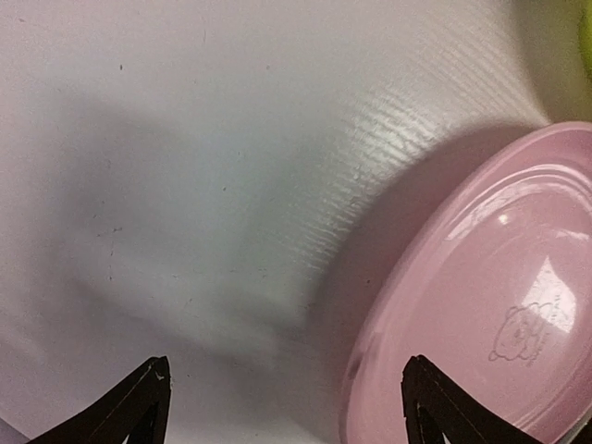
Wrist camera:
The forward distance from the fingertips along the tool axis to the pink plate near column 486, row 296 is 29mm.
Relative to the jaws, the side-to-side position of the pink plate is 87mm right.
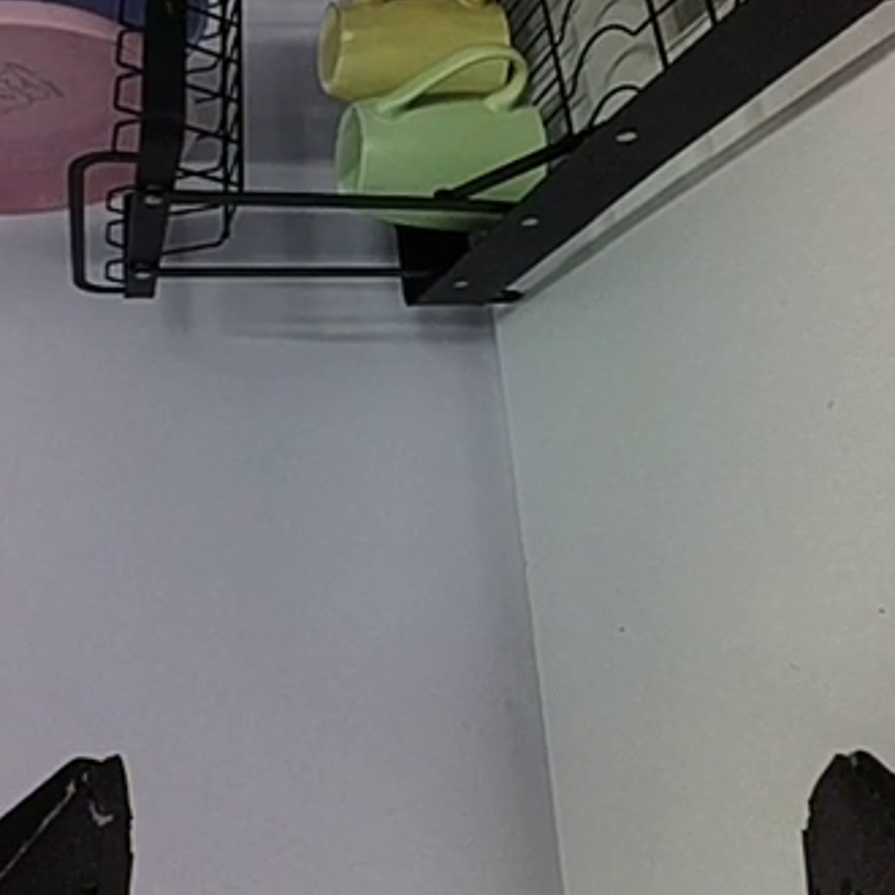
The forward distance from the fingertips along the tool axis to the pale green mug near column 408, row 145 is 412mm.
Relative to the jaws, the side-to-side position of the pale green mug near column 408, row 145 is 34mm left.
